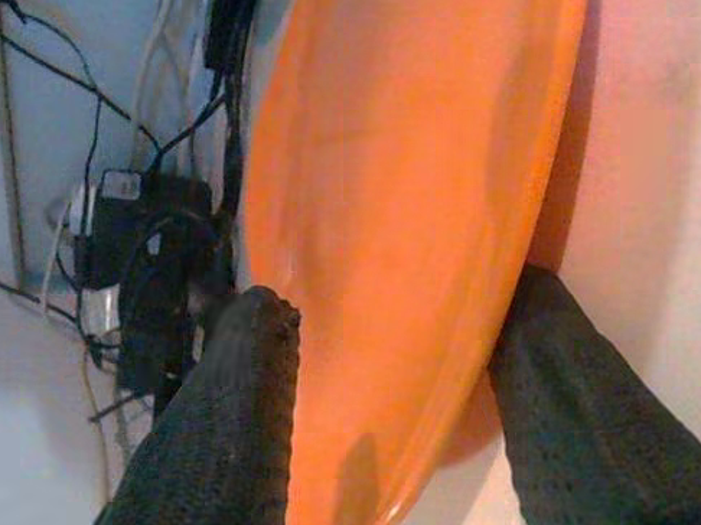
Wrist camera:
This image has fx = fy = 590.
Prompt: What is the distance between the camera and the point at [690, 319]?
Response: 73 mm

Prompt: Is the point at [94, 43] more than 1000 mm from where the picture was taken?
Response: no

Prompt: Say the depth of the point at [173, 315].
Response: 430 mm

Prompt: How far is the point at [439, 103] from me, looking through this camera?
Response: 142 mm

